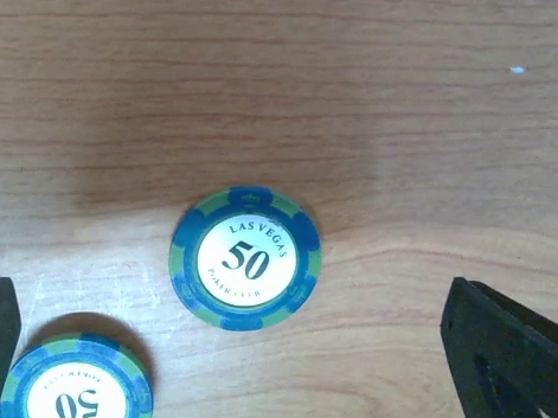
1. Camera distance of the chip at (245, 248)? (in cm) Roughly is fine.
12 centimeters
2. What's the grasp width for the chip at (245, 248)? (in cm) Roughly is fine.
4 centimeters
